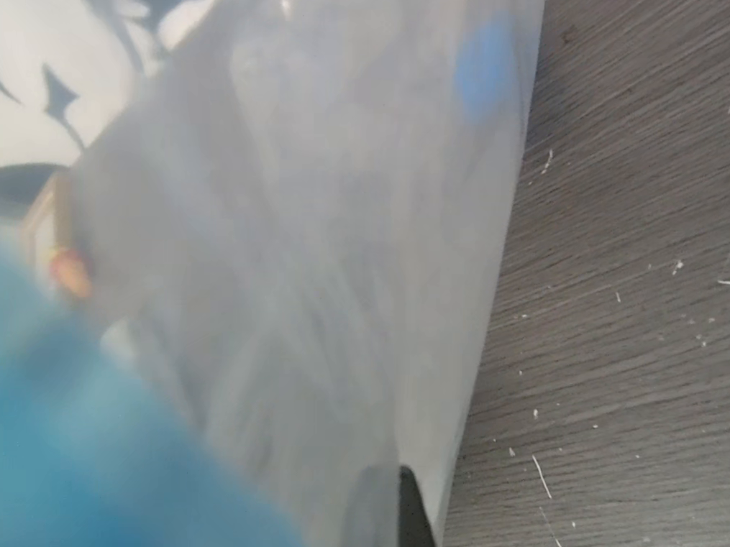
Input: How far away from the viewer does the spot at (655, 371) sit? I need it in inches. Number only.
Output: 8
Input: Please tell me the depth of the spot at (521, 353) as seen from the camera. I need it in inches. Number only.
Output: 9
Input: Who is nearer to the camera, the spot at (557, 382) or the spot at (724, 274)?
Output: spot at (724, 274)
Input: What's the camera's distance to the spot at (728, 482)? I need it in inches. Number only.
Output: 7
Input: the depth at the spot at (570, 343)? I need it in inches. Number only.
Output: 9
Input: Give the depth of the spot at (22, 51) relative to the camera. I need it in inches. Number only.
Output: 14
